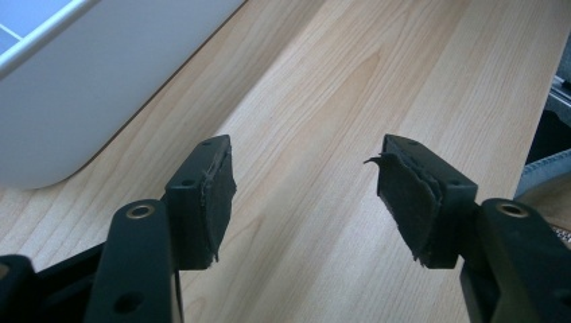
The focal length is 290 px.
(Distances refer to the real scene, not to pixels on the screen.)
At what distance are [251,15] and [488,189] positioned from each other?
0.642ft

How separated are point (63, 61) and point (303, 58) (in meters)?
0.136

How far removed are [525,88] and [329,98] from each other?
151 mm

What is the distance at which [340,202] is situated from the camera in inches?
6.67

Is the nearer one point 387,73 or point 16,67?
point 16,67

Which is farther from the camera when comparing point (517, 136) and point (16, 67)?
point (517, 136)

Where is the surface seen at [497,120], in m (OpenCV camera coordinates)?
(0.147, -0.029, 0.201)

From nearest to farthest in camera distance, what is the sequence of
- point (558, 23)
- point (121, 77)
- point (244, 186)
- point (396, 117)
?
point (121, 77) < point (244, 186) < point (396, 117) < point (558, 23)

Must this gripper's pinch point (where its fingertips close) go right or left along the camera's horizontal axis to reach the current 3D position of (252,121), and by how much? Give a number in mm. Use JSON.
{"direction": "left", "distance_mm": 30}

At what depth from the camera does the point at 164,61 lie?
0.163m

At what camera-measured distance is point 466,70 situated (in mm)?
212

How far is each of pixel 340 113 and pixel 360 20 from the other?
0.082 metres

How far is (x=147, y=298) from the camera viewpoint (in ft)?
0.160

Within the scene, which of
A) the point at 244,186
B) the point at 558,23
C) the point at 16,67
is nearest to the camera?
the point at 16,67

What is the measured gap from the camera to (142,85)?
159 millimetres

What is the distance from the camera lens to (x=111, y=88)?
13.8cm

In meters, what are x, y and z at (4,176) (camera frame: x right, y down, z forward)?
(-0.119, 0.006, 0.123)

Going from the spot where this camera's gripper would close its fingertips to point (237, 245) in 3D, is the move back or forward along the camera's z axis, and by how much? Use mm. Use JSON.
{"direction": "forward", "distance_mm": 42}

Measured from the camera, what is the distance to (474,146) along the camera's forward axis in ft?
0.631

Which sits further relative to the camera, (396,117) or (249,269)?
(396,117)

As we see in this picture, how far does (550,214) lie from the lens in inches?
8.05

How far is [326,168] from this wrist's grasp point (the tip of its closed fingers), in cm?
6.4

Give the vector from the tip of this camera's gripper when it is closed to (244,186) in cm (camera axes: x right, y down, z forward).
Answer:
(-3.3, 0.7, 5.2)

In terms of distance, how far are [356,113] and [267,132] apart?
60 mm

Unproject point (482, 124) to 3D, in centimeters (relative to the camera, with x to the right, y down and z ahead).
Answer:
(13.5, -2.6, 19.9)

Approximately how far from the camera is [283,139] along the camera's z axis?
0.584ft

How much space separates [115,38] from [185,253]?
99 mm
